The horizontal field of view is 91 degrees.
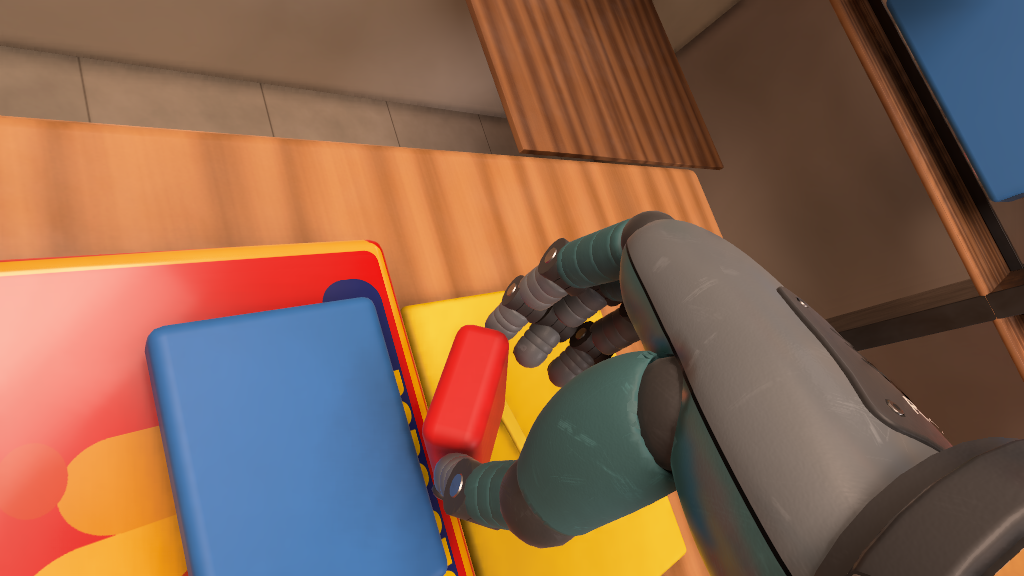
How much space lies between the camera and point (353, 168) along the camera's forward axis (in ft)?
1.149

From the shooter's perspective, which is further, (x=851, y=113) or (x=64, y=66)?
(x=851, y=113)

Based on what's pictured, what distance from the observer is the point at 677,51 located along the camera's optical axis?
1602 mm

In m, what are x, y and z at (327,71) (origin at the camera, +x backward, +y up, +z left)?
(-1.196, 0.512, 0.437)

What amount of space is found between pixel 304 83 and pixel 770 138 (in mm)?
1249

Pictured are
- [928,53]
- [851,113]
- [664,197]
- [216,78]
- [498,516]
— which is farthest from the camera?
[851,113]

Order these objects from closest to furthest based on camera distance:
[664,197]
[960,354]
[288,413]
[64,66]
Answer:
[288,413] → [664,197] → [64,66] → [960,354]

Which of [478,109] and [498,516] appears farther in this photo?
[478,109]

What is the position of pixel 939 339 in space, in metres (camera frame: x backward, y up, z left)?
(-1.203, -0.123, -1.018)

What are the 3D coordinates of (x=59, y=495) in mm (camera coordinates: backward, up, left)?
(-168, -69, 151)

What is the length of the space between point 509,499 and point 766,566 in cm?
6.5

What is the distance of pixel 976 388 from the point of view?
1164mm

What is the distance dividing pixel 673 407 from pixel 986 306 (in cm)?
85.3

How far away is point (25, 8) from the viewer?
32.85 inches

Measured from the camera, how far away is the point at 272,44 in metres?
1.067

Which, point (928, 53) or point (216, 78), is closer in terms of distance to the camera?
point (928, 53)

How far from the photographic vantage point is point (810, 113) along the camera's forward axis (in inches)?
53.09

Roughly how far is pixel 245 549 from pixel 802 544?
0.592ft

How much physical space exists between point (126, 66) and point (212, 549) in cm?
118.3

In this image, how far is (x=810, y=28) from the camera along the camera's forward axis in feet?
4.350

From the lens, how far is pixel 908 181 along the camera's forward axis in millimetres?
1212

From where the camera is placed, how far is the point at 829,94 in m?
1.311

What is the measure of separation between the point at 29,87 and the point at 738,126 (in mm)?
1636
